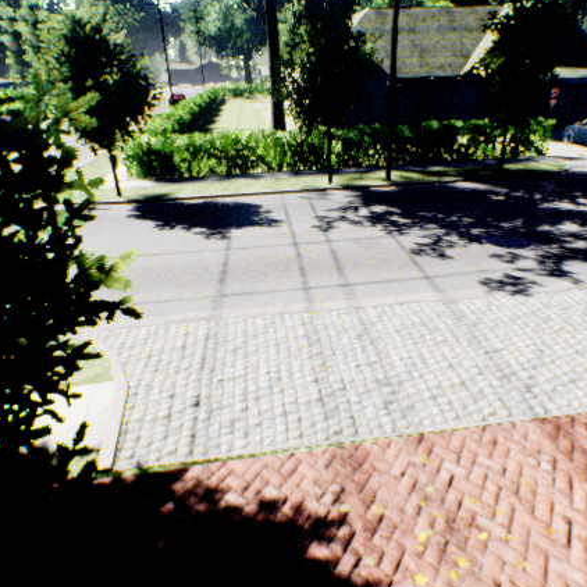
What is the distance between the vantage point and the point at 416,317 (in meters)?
8.20

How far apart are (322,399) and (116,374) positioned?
324 centimetres

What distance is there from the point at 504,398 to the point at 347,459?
252cm

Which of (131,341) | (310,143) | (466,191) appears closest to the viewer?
(131,341)

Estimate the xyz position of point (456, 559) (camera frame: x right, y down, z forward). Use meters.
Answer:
(1.48, 2.40, 4.11)

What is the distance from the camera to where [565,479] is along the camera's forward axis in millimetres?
4897

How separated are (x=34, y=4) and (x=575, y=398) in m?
87.8

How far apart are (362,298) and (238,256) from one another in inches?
148

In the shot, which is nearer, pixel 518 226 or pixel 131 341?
pixel 131 341

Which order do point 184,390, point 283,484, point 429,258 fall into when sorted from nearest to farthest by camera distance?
1. point 283,484
2. point 184,390
3. point 429,258

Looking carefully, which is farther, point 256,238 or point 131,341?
point 256,238

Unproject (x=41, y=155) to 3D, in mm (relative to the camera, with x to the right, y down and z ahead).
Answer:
(-1796, -991, 3182)

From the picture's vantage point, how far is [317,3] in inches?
537

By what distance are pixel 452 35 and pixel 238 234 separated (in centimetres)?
2597

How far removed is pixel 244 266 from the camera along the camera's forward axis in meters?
10.8

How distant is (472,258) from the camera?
34.7 feet

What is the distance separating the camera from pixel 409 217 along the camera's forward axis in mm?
13510

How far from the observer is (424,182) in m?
17.0

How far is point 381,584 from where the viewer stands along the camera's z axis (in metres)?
3.95

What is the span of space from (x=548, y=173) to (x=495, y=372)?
14.3 metres

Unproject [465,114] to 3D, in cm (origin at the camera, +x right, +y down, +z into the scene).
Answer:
(1157, -1208, 2901)

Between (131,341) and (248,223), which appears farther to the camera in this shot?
(248,223)

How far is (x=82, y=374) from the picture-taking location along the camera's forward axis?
714cm
